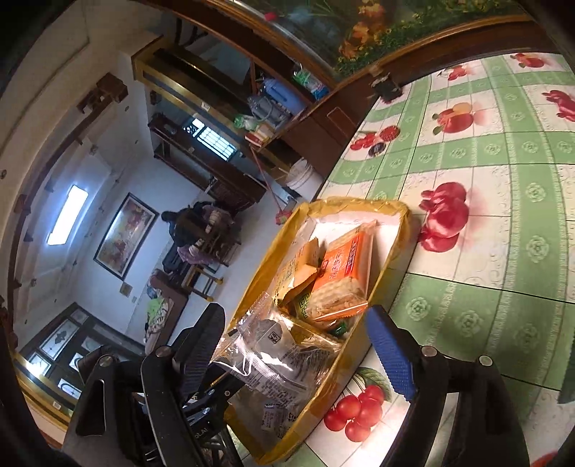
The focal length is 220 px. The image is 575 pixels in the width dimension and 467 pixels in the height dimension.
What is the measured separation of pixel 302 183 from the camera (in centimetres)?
189.1

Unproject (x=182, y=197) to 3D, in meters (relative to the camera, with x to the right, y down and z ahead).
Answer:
(-2.564, -1.158, 4.601)

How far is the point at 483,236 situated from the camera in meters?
0.14

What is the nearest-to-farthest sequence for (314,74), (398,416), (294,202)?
1. (398,416)
2. (314,74)
3. (294,202)

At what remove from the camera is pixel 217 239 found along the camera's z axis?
10.558 ft

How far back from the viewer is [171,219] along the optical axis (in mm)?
2802

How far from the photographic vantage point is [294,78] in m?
1.17

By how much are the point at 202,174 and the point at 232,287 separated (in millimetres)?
2931

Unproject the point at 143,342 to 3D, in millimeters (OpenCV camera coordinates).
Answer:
(-3622, 2283, 4089)

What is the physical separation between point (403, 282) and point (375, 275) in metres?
0.04

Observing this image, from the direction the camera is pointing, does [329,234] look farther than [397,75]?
No

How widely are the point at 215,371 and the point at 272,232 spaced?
7.816 ft

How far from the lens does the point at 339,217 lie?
0.954ft

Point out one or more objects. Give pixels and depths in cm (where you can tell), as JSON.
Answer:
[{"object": "clear packet", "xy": [273, 352]}, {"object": "orange cracker packet", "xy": [341, 273], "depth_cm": 19.4}, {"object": "box", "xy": [360, 206], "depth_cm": 24.5}]

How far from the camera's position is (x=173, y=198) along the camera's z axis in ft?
14.69

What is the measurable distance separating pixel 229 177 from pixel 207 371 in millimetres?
3771

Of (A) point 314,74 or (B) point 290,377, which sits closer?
(B) point 290,377

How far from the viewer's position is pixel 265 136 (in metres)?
1.75
